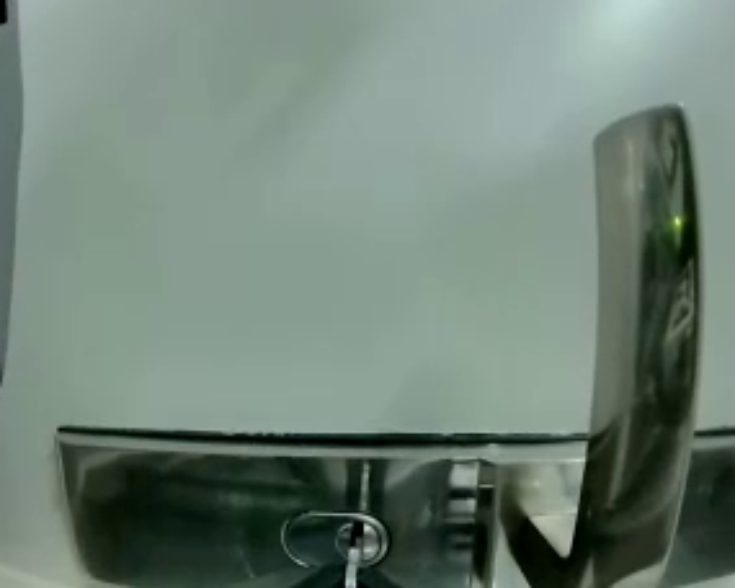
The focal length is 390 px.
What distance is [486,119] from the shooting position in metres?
0.15

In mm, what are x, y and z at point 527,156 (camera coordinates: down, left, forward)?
(-55, -61, 147)

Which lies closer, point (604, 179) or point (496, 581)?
point (604, 179)

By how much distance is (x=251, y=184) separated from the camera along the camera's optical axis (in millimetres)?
151

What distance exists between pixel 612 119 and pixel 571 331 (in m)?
0.09

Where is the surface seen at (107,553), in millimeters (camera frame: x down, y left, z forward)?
(107, 116, 126)

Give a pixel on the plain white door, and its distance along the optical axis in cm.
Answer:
(326,117), 15.2 cm

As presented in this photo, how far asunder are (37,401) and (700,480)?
29.4 centimetres

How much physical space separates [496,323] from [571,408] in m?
0.04

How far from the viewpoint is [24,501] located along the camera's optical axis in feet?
0.45

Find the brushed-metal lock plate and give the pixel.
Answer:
[197,504]

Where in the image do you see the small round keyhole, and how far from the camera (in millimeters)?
(352, 532), 119 millimeters

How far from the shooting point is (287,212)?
0.487 feet

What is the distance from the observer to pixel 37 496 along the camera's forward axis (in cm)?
13.8

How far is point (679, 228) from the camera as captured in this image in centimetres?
7.1

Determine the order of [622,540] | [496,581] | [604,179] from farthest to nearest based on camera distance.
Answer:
[496,581]
[604,179]
[622,540]

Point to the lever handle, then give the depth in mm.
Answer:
(646, 323), 74 mm

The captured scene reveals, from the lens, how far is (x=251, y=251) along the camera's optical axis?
0.15 metres

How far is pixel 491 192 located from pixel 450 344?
6.0 centimetres

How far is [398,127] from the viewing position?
15.1 centimetres

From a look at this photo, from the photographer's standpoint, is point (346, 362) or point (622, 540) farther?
point (346, 362)
